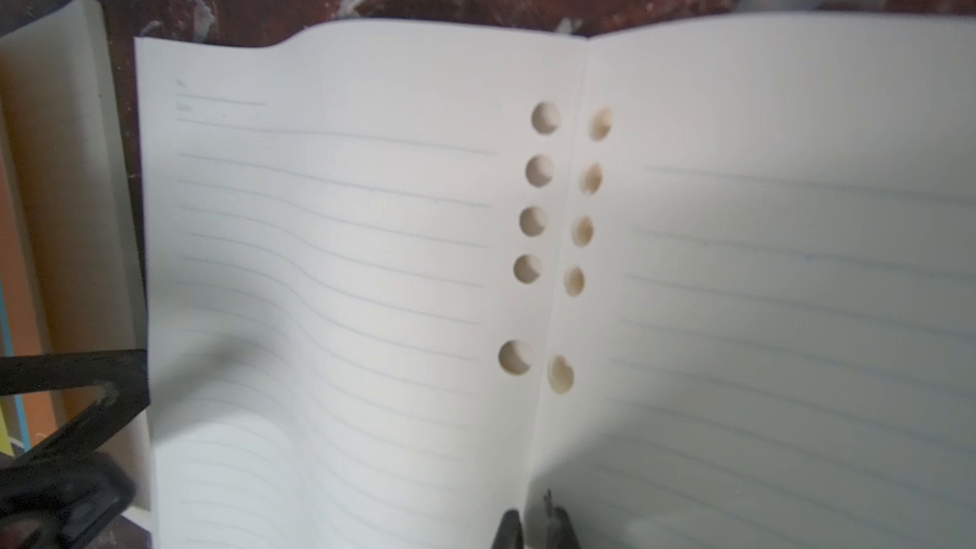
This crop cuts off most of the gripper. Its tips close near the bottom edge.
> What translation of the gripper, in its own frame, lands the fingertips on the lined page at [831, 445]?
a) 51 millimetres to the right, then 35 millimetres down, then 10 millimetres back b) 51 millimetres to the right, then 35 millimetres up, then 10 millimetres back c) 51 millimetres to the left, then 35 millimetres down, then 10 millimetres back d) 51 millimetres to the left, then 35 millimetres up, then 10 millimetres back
b) 51 millimetres to the right, then 35 millimetres up, then 10 millimetres back
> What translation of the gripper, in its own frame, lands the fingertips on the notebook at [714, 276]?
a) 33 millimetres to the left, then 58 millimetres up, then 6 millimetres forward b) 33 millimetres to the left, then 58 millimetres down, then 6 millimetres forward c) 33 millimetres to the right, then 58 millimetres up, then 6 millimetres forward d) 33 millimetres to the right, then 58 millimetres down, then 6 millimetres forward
c) 33 millimetres to the right, then 58 millimetres up, then 6 millimetres forward
